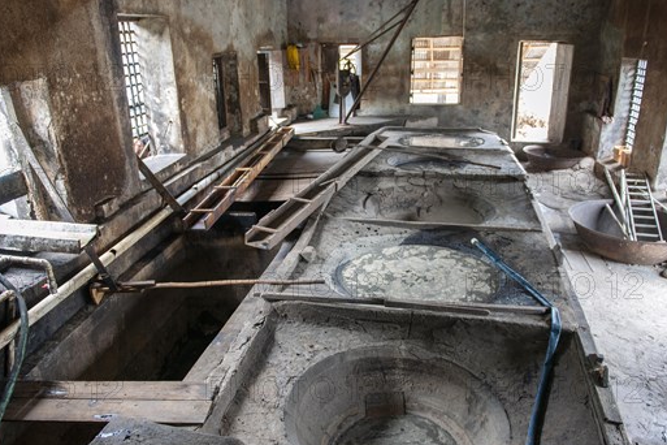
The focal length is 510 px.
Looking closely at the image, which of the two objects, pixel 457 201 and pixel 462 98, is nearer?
pixel 457 201

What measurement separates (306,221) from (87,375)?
3166 mm

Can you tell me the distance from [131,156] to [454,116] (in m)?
10.4

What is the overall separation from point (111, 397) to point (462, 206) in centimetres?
615

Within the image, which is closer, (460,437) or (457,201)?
(460,437)

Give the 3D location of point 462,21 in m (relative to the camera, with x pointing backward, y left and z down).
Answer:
(-13.68, -3.49, -5.45)

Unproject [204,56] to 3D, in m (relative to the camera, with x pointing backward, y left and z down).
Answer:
(-8.44, 2.15, -2.78)

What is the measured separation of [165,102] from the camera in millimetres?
7510

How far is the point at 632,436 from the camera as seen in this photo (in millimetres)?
5211

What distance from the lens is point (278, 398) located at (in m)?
3.93

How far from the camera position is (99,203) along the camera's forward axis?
18.8ft

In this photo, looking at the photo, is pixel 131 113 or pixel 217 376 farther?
pixel 131 113

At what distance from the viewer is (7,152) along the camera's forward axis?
513cm

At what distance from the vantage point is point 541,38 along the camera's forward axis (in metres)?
13.5

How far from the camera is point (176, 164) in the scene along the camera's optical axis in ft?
24.3

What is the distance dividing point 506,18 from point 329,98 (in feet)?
17.1

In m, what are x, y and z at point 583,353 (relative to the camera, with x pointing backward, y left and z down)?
(-4.09, -2.01, 1.05)

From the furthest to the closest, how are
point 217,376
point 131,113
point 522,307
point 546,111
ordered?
point 546,111 > point 131,113 > point 522,307 > point 217,376

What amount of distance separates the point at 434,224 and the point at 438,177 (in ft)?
6.39

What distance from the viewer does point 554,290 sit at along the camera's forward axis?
5.08 m

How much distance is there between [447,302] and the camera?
4.78 meters

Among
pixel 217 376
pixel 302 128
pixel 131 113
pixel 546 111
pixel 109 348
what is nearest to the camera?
pixel 217 376

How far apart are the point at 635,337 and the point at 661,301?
3.95 feet
